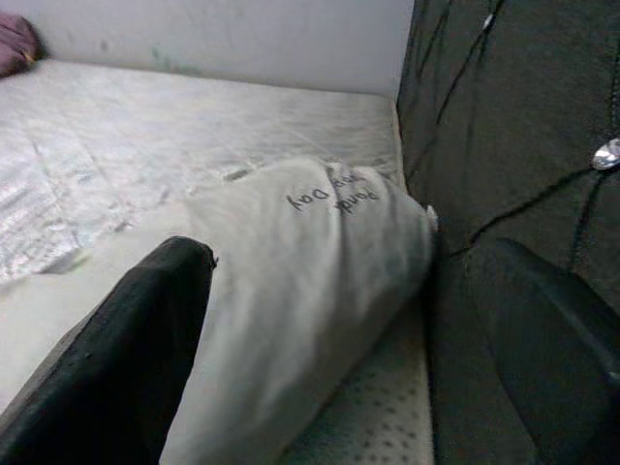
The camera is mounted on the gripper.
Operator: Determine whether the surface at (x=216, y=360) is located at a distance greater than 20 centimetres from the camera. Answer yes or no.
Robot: Yes.
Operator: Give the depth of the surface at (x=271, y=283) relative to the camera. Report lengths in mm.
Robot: About 371 millimetres.
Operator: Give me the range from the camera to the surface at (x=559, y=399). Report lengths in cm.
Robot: About 6.9 centimetres.
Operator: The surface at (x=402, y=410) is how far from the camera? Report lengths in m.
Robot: About 0.437 metres.
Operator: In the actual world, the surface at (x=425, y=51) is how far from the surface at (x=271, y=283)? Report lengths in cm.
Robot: About 66.2 centimetres.
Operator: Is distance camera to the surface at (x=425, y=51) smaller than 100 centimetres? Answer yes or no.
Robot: Yes.
